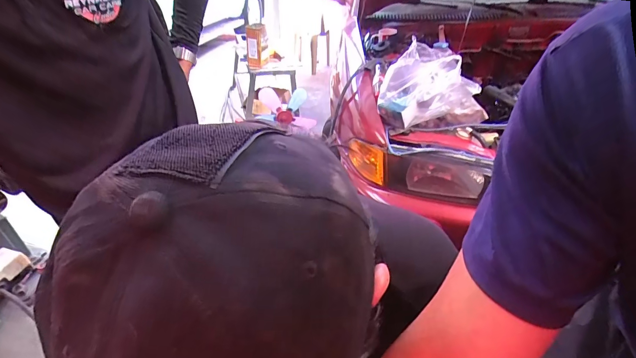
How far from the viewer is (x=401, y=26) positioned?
1458 millimetres

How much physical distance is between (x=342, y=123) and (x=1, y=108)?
1147 mm

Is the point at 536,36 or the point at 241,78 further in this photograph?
the point at 241,78

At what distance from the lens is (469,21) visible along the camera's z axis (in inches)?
53.52

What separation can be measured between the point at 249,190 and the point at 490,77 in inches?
67.77

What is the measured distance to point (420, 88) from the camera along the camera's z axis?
0.960 m

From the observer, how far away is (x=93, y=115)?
577mm

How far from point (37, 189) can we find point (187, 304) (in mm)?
669

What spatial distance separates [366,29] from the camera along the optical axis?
1.374 meters

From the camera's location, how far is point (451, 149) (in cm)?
98.0

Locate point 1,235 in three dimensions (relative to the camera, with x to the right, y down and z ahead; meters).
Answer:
(-0.807, 0.145, 0.868)

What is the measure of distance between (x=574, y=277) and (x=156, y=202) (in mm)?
250

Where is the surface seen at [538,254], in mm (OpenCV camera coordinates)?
(143, 49, 220)

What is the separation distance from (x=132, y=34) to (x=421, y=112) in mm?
724

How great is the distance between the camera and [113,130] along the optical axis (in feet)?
1.994

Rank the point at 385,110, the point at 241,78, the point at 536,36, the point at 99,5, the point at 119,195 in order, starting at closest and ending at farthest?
the point at 119,195, the point at 99,5, the point at 385,110, the point at 536,36, the point at 241,78

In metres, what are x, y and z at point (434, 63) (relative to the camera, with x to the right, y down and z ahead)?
(0.325, -0.321, 0.948)

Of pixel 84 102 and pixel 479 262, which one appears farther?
pixel 84 102

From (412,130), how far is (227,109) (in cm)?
200.7

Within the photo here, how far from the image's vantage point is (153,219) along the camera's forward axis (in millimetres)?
130

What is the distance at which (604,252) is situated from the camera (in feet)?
0.714

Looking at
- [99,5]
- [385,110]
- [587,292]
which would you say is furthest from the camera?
[385,110]

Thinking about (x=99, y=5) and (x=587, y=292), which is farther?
(x=99, y=5)
